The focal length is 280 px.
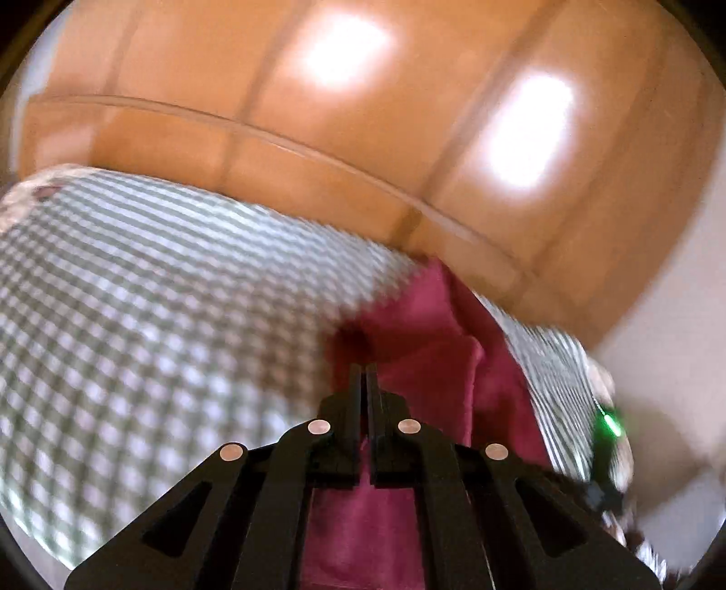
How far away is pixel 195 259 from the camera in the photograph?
0.307 m

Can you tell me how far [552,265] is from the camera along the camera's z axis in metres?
0.652

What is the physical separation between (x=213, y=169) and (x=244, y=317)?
367mm

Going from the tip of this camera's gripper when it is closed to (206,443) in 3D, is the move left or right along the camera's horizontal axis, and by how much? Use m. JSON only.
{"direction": "left", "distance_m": 0.125}

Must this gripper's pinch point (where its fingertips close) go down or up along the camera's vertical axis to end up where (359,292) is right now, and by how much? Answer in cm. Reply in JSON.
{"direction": "up", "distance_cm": 5.6}

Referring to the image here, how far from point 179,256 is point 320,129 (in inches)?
12.96

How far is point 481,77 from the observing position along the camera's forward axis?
35.9 cm

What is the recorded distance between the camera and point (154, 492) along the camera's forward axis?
0.418 feet

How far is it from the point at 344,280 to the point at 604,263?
0.836 m

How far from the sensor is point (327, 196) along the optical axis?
20.52 inches

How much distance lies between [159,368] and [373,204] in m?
0.471

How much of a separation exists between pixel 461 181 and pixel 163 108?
632 mm

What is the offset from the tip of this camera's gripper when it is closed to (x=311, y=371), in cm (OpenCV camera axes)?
(-5.5, 3.4, 15.8)

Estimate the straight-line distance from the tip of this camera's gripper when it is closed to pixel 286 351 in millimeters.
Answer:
179

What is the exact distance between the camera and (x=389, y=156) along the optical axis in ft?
1.558

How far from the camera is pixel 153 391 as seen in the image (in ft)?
0.599

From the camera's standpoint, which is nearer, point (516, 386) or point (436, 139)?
point (516, 386)

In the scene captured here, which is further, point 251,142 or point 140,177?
point 251,142

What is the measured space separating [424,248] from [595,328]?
0.875 meters

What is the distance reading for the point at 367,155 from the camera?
472 mm

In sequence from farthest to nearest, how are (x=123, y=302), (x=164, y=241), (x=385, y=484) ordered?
(x=164, y=241) > (x=123, y=302) > (x=385, y=484)

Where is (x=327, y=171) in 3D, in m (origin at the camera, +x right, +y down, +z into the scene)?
(-0.068, -0.255, 0.488)

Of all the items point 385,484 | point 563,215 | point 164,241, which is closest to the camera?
point 385,484

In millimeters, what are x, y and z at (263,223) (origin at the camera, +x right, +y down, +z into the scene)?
(-160, -132, 420)

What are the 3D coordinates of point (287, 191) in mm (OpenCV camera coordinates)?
(-148, -224, 505)

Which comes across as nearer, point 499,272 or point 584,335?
point 499,272

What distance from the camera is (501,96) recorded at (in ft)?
1.250
